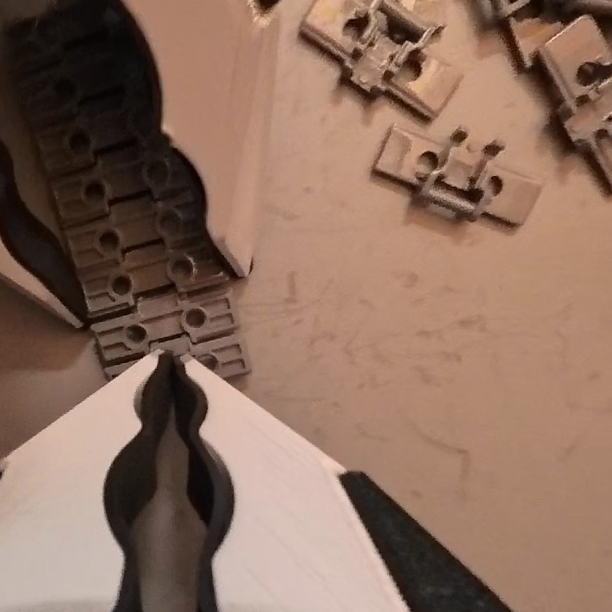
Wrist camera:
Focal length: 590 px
The depth of the spot at (18,611) is 6.0 cm.
The nearer to the camera, of the spot at (542,111) and the spot at (188,98), is the spot at (188,98).
The spot at (405,119) sits 16.0 cm from the camera.
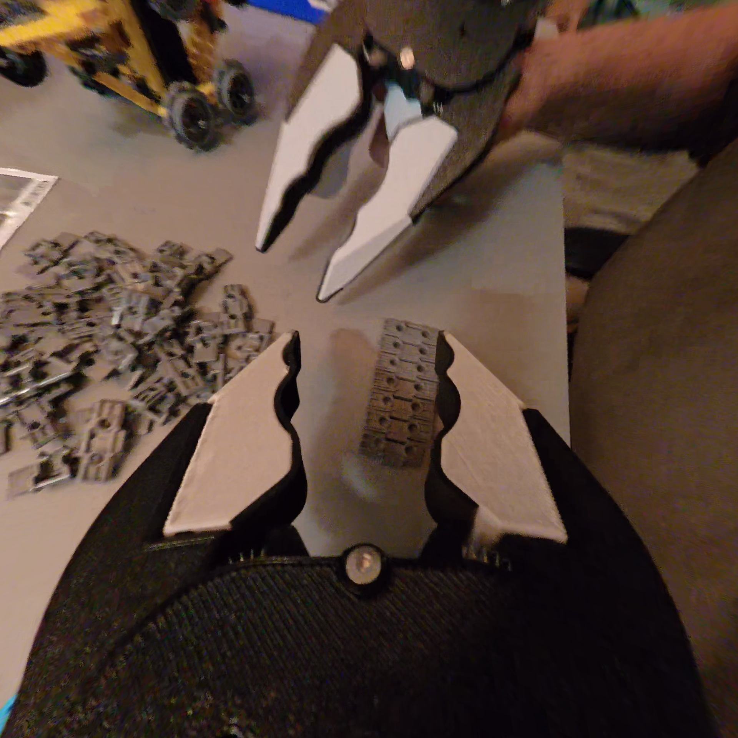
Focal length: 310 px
The depth of the spot at (293,368) is 11.3 cm.
The nearer to the camera, of the spot at (600,241) and the spot at (603,1), is the spot at (600,241).
The spot at (69,276) sits 18.0 cm from the camera.
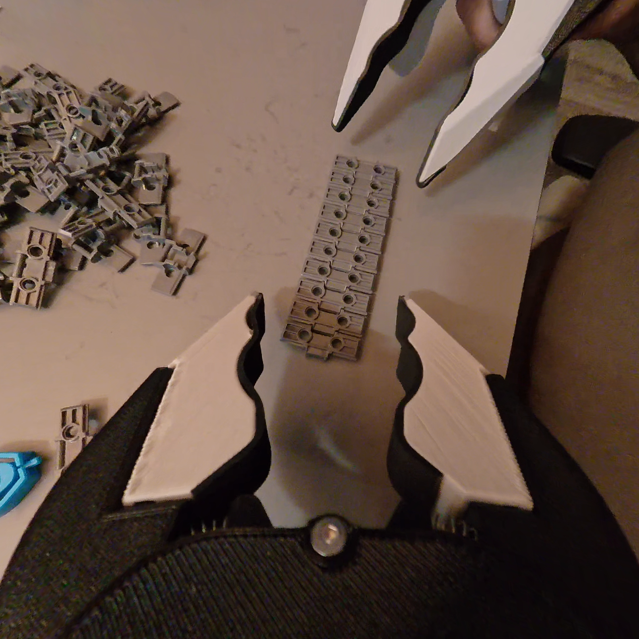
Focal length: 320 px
The depth of the spot at (295,399) is 15.1 cm.
The nearer to the camera, of the spot at (90,346) and the spot at (417,193), is the spot at (90,346).
The spot at (389,294) sits 17.2 cm from the camera.
